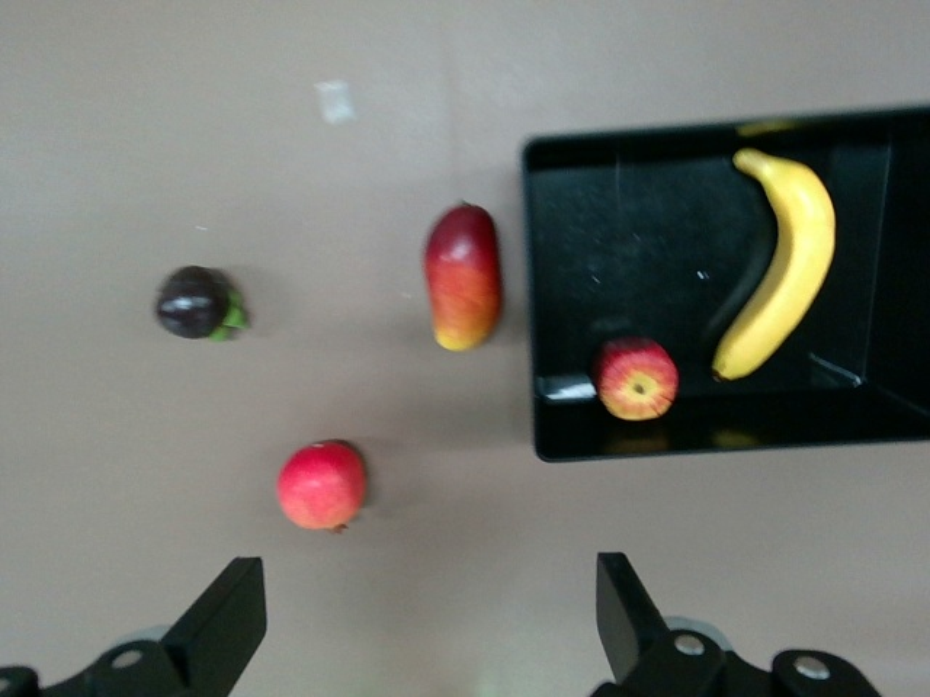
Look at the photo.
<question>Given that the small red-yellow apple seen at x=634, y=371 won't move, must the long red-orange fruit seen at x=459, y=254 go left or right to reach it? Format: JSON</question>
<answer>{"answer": "right"}</answer>
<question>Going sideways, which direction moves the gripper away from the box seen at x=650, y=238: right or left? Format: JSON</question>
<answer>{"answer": "left"}</answer>
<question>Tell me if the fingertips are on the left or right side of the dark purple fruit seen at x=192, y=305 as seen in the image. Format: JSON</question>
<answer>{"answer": "right"}</answer>
